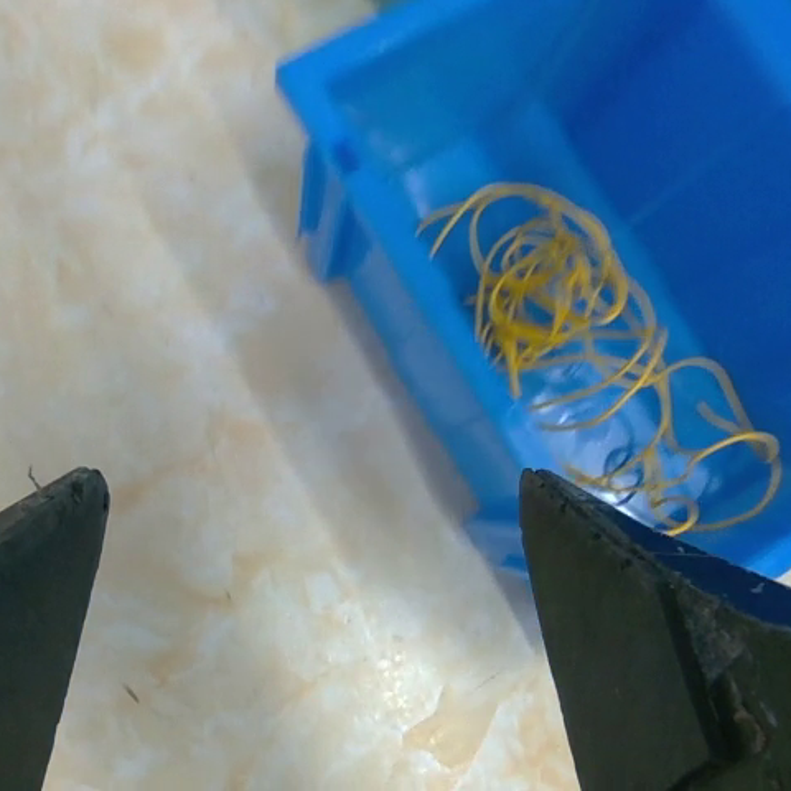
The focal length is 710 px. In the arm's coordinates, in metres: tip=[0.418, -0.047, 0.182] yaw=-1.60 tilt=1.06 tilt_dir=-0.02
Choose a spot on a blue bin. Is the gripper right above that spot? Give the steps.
Blue bin: at (684, 111)
Spot straight below the gripper: (310, 513)
Error right in the picture ~ 0.140 m
Error up in the picture ~ 0.147 m
Picture right, in the arm's axes = (cos(yaw), sin(yaw)) = (cos(-1.60), sin(-1.60)) = (-0.029, -1.000)
Picture up, in the arm's axes = (-sin(yaw), cos(yaw)) = (1.000, -0.029)
Move = error right * picture right + error up * picture up = 0.140 * (-0.029, -1.000) + 0.147 * (1.000, -0.029) = (0.143, -0.144) m
New position = tip + move = (0.418, -0.047) + (0.143, -0.144) = (0.561, -0.191) m
Length of the move = sqrt(0.143**2 + (-0.144)**2) = 0.203 m
Lined up (within 0.02 m)? 0.203 >= 0.02, so no
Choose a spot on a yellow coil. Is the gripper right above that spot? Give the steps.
Yellow coil: at (557, 300)
Spot straight below the gripper: (310, 513)
Error right in the picture ~ 0.098 m
Error up in the picture ~ 0.083 m
Picture right, in the arm's axes = (cos(yaw), sin(yaw)) = (cos(-1.60), sin(-1.60)) = (-0.029, -1.000)
Picture up, in the arm's axes = (-sin(yaw), cos(yaw)) = (1.000, -0.029)
Move = error right * picture right + error up * picture up = 0.098 * (-0.029, -1.000) + 0.083 * (1.000, -0.029) = (0.080, -0.100) m
New position = tip + move = (0.418, -0.047) + (0.080, -0.100) = (0.498, -0.147) m
Length of the move = sqrt(0.080**2 + (-0.100)**2) = 0.128 m
Lined up (within 0.02 m)? 0.128 >= 0.02, so no
